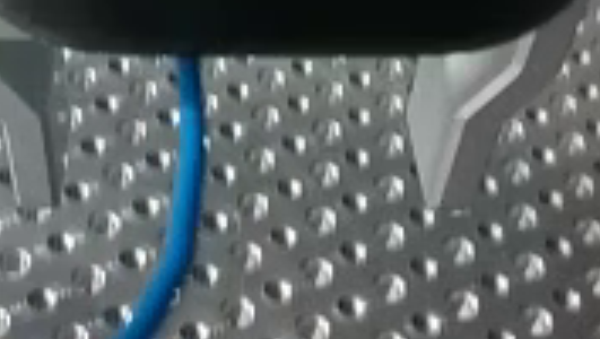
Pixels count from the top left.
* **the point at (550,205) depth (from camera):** 33.7 centimeters
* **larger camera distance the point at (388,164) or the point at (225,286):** the point at (388,164)
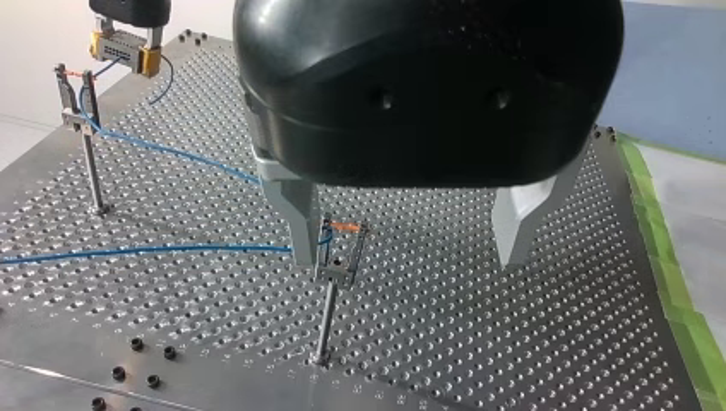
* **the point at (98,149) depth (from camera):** 67.0 centimeters
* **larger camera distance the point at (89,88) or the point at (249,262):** the point at (249,262)
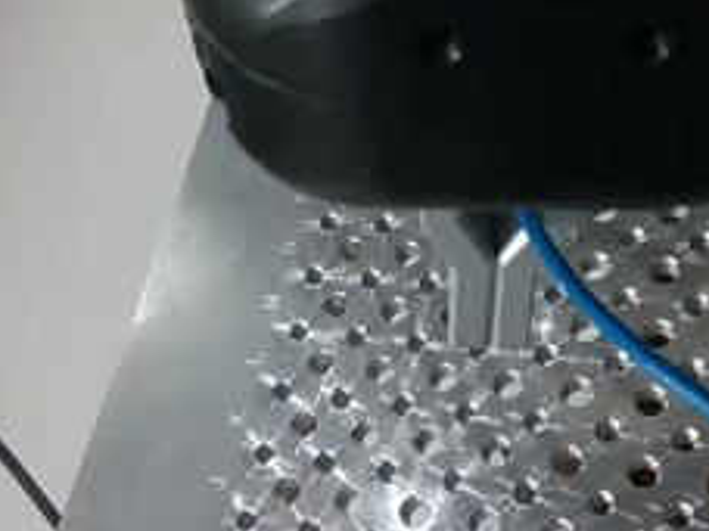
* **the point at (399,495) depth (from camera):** 26.8 centimeters
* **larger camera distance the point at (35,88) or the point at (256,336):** the point at (35,88)
